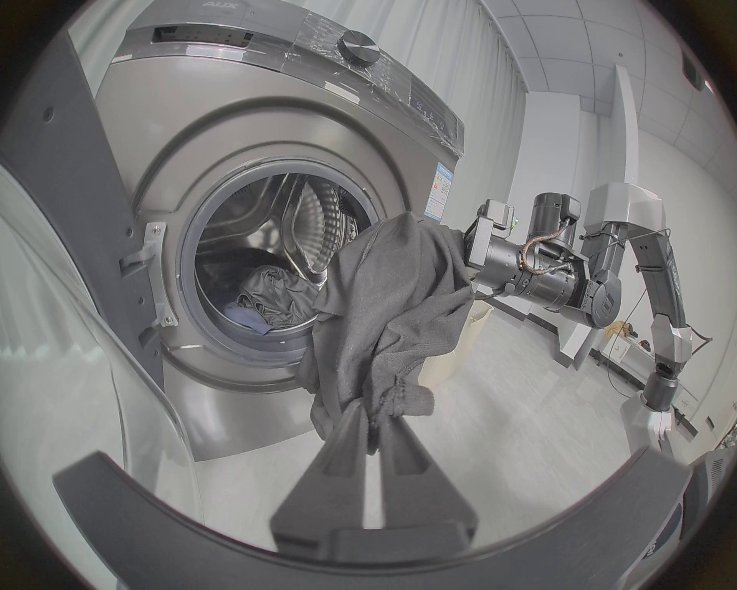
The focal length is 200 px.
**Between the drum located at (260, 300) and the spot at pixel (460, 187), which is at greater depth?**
The spot at pixel (460, 187).

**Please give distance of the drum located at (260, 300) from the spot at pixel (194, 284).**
About 21.2cm.

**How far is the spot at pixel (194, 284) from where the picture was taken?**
About 19.7cm.

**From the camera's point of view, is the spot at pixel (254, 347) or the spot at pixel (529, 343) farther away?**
The spot at pixel (529, 343).

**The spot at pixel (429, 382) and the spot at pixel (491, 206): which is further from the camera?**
The spot at pixel (429, 382).

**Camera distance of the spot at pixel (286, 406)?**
About 38.2cm.

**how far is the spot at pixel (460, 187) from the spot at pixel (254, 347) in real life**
About 153.3cm.

